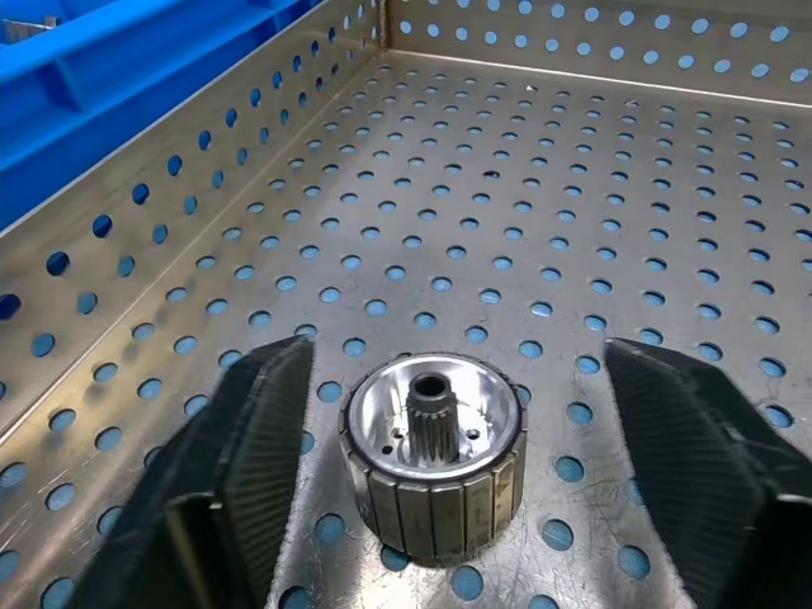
Prompt: Across, is the metal roller bigger than 2 centimeters?
Response: Yes.

Prompt: What's the distance to the metal roller from the camera position, in centimetres? Answer in a sentence.
Response: The metal roller sits about 9.5 centimeters away.

